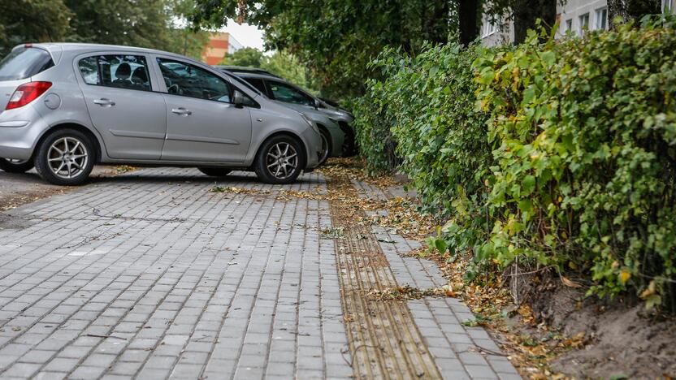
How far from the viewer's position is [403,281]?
6.54 meters

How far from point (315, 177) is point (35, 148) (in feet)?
18.9

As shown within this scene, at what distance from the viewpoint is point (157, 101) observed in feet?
42.0

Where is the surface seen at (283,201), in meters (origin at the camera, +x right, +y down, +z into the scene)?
(-0.73, 0.16, 11.69)

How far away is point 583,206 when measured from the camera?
4535mm

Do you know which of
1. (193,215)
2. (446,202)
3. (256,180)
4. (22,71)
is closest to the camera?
(446,202)

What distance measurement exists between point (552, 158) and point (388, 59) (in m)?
5.62

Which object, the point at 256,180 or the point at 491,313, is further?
the point at 256,180

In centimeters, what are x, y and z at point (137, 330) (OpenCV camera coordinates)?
(-114, 80, 496)

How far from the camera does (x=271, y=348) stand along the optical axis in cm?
466

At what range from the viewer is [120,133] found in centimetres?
1252

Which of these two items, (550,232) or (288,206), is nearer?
(550,232)

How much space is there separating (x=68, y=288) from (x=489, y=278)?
116 inches

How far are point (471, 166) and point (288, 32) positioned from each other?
15536mm

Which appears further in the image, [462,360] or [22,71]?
[22,71]

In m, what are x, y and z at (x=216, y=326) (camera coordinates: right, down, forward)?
(-0.71, 0.80, 5.07)

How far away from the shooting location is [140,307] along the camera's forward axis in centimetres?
548

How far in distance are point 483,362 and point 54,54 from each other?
936 centimetres

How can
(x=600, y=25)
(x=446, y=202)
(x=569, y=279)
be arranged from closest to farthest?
(x=569, y=279) → (x=446, y=202) → (x=600, y=25)

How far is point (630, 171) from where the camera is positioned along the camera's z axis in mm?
4039

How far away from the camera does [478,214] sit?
6266 mm

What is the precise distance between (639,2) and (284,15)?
808 inches

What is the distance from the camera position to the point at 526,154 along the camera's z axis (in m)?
4.76
